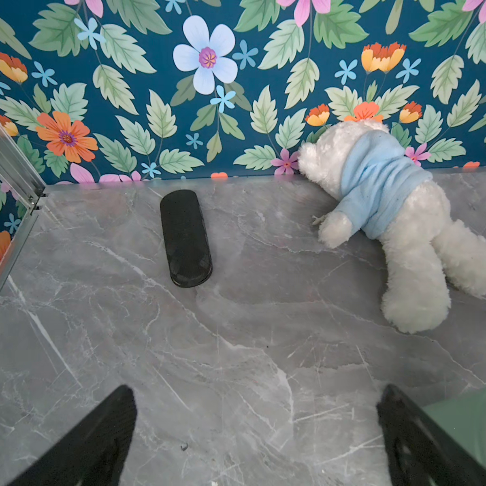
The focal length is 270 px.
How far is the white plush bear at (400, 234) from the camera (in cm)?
34.9
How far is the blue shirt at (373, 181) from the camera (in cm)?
34.9
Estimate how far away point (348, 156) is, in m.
0.381
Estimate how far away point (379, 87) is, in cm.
41.2
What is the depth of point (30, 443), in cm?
28.1
